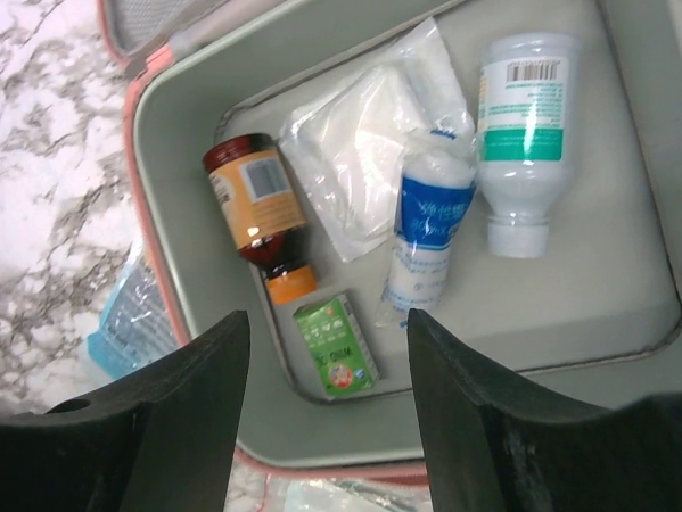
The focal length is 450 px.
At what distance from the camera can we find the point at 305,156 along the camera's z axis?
28.2 cm

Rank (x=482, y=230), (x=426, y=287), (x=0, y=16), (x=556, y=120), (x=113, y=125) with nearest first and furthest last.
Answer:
(x=556, y=120), (x=426, y=287), (x=482, y=230), (x=113, y=125), (x=0, y=16)

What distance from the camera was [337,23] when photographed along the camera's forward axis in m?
0.224

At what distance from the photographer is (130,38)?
0.239 metres

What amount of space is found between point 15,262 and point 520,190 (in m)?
0.435

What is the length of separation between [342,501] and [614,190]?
26.8 cm

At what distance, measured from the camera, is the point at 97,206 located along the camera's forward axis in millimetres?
364

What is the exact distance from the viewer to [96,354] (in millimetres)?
362

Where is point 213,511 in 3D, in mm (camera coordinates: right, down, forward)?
(-30, 61, 106)

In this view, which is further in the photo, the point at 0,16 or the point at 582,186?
the point at 0,16

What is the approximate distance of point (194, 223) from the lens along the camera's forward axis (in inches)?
10.40

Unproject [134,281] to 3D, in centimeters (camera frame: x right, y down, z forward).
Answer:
(-15.9, 2.0, 34.6)

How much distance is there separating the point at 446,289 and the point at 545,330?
5.9cm

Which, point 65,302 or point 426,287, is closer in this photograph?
point 426,287

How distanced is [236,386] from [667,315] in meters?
0.222

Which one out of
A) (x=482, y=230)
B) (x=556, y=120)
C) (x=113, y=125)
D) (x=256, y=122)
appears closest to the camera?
(x=556, y=120)

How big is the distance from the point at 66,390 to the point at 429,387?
1.373ft

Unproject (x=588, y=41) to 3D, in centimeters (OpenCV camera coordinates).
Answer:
(12.7, -11.1, 22.8)

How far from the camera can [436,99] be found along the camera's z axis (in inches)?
9.49

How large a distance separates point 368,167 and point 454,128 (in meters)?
0.051

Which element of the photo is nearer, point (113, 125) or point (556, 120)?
point (556, 120)

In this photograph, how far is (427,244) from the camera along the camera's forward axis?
0.220 m

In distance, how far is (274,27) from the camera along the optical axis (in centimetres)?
21.2
